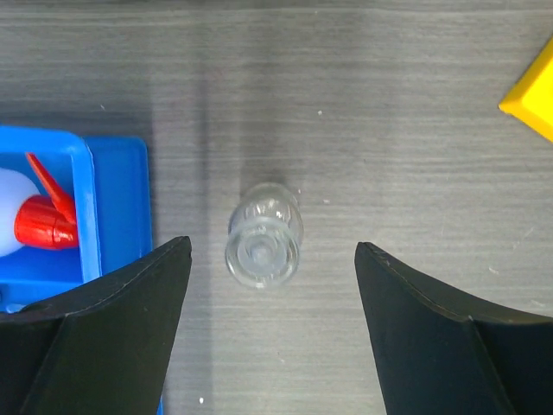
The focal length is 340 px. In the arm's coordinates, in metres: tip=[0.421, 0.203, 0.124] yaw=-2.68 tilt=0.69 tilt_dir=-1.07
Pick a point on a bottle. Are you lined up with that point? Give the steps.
Bottle: at (265, 226)
Spot straight below the gripper: (273, 238)
Offset right in the image ≈ -0.003 m
Offset up in the image ≈ 0.005 m
Image right, in the arm's axes = (cos(yaw), sin(yaw)) = (cos(-2.68), sin(-2.68)) = (-0.895, -0.445)
Image up, in the arm's axes = (-sin(yaw), cos(yaw)) = (0.445, -0.895)
Move = offset right * image right + offset up * image up = -0.003 * (-0.895, -0.445) + 0.005 * (0.445, -0.895) = (0.005, -0.003) m
Target = tip + move = (0.421, 0.203) + (0.005, -0.003) = (0.426, 0.200) m
Distance to move = sqrt(0.005^2 + (-0.003)^2) = 0.006 m
Lined up (within 0.02 m)? 0.006 < 0.02, so yes
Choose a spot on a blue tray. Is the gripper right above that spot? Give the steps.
Blue tray: at (102, 170)
Spot straight below the gripper: (273, 238)
Offset right in the image ≈ -0.092 m
Offset up in the image ≈ 0.031 m
Image right, in the arm's axes = (cos(yaw), sin(yaw)) = (cos(-2.68), sin(-2.68)) = (-0.895, -0.445)
Image up, in the arm's axes = (-sin(yaw), cos(yaw)) = (0.445, -0.895)
Move = offset right * image right + offset up * image up = -0.092 * (-0.895, -0.445) + 0.031 * (0.445, -0.895) = (0.096, 0.013) m
Target = tip + move = (0.421, 0.203) + (0.096, 0.013) = (0.517, 0.216) m
Distance to move = sqrt(0.096^2 + 0.013^2) = 0.097 m
Lined up (within 0.02 m)? 0.097 >= 0.02, so no
